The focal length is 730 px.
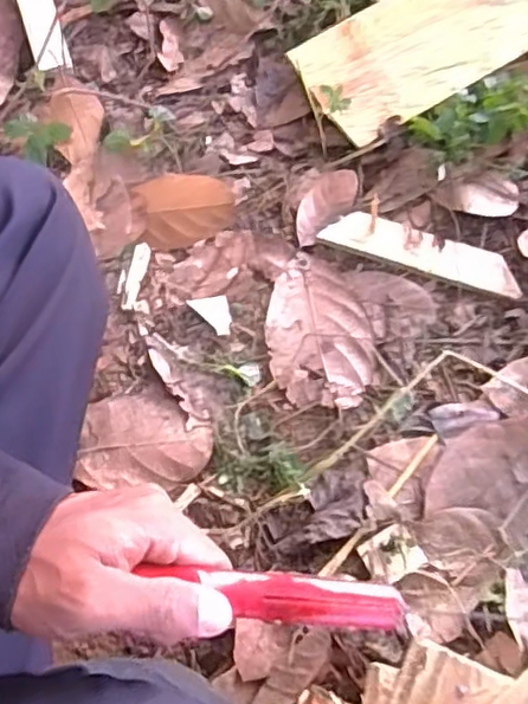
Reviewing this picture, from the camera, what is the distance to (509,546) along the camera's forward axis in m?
0.540

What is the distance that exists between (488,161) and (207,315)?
0.269 meters

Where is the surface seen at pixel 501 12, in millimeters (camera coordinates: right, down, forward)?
(207, -302, 659)

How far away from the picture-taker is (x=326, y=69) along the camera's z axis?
2.082 feet

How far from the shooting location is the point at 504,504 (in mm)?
553

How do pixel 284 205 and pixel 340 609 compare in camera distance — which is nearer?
pixel 340 609

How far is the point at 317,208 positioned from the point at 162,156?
14.3cm

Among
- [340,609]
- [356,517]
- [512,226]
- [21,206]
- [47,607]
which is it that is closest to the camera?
[47,607]

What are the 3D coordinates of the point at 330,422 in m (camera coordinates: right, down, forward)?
(0.048, 0.052, 0.570)

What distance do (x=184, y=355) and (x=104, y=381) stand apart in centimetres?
6.6

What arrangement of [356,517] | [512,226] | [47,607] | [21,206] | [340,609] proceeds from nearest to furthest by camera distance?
[47,607], [340,609], [21,206], [356,517], [512,226]

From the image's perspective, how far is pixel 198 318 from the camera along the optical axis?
59.0 centimetres

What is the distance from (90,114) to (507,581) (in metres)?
0.484

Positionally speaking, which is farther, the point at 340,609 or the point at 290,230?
the point at 290,230

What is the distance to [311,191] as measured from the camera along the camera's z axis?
2.055ft

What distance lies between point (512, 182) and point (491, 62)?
11.4cm

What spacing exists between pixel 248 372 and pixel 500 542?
21.1 cm

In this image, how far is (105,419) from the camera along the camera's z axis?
1.828ft

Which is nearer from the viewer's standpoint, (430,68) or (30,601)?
(30,601)

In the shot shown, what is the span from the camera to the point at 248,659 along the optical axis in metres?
0.514

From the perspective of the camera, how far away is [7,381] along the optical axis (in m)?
0.421

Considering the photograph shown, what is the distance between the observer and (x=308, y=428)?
57.3cm

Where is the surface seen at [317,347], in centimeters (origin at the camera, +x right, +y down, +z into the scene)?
(4.0, -0.5, 58.6)
